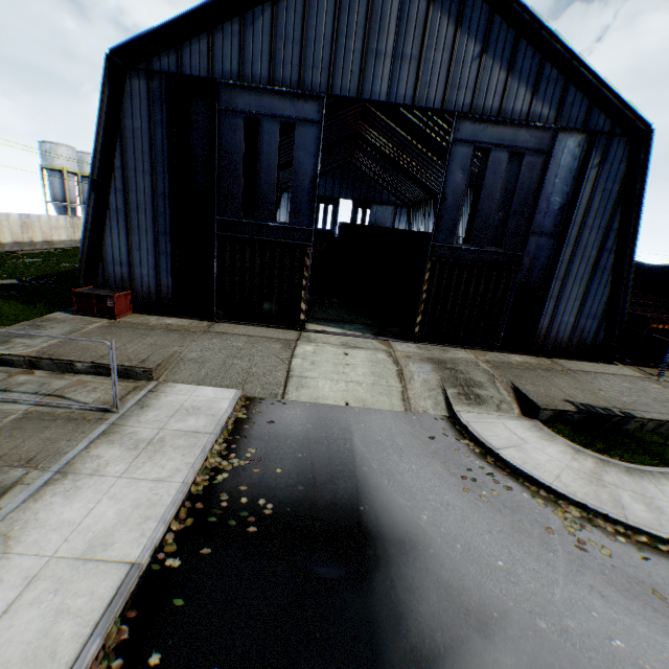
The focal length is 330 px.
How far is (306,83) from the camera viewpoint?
14.3m

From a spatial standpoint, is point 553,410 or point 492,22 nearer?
point 553,410

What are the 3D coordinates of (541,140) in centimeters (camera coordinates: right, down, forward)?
(919, -859, 1481)

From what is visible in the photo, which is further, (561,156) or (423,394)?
(561,156)

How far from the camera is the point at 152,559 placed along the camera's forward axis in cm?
586

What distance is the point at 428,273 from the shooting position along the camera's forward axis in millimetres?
16562

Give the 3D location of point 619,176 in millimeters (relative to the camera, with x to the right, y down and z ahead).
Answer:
(13126, -7298, 15414)

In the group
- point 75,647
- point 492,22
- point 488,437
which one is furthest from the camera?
point 492,22

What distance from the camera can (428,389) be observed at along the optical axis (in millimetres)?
12984

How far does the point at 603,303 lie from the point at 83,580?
72.5 ft

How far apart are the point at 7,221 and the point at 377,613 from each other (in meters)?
45.5

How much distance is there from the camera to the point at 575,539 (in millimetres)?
7332

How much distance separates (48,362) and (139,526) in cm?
825

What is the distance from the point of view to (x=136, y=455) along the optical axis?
314 inches

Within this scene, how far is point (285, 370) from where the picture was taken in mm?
12969

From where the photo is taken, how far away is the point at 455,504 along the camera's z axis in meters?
7.93

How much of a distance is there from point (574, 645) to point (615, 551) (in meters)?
2.87

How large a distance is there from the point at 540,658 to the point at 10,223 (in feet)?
157

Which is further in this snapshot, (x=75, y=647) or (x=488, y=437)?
(x=488, y=437)

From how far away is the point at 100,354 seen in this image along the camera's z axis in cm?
1186

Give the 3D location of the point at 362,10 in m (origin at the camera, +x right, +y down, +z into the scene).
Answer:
(1.12, -13.09, 13.53)

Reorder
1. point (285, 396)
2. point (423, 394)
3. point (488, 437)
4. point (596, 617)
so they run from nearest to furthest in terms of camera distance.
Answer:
point (596, 617) < point (488, 437) < point (285, 396) < point (423, 394)

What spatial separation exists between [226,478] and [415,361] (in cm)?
962
